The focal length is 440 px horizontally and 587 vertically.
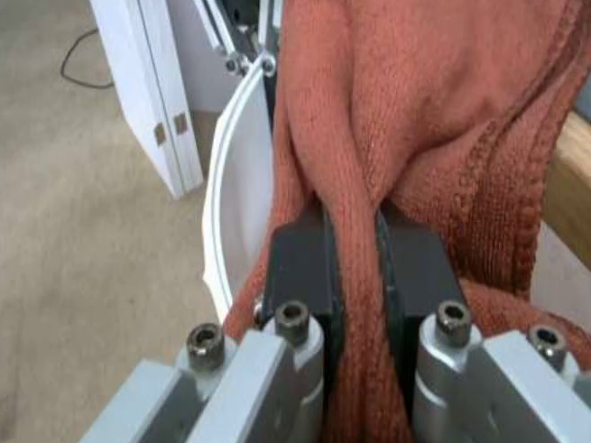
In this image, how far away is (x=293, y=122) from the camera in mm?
128

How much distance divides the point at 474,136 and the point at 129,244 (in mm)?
1206

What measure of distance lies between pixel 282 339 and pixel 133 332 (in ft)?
3.431

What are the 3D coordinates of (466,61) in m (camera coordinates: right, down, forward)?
(0.052, -0.037, 0.132)

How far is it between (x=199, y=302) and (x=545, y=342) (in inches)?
41.43

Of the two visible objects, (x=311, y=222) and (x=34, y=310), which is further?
(x=34, y=310)

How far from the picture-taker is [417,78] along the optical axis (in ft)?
0.407

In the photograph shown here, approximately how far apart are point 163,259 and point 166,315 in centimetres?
15.0

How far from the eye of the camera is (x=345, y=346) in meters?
0.096

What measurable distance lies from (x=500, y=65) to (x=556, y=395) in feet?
0.299

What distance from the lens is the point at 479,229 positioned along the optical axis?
12.1cm

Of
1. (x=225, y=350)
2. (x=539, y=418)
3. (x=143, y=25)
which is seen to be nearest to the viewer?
(x=539, y=418)

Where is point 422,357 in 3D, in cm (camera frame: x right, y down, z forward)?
(2.4, 2.0, 8.5)

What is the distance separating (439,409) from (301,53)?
85 millimetres

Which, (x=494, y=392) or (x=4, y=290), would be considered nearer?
(x=494, y=392)

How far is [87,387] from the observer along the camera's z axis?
95.2 cm

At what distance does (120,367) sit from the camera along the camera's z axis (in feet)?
3.211

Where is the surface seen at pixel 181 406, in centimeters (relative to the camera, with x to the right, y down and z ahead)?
(-2.0, 2.4, 7.9)

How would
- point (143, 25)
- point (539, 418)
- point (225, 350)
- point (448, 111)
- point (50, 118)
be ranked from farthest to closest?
1. point (50, 118)
2. point (143, 25)
3. point (448, 111)
4. point (225, 350)
5. point (539, 418)

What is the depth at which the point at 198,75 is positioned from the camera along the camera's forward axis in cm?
142.1

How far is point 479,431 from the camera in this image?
0.256 ft

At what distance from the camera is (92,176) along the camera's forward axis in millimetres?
1390

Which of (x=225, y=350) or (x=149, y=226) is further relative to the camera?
(x=149, y=226)
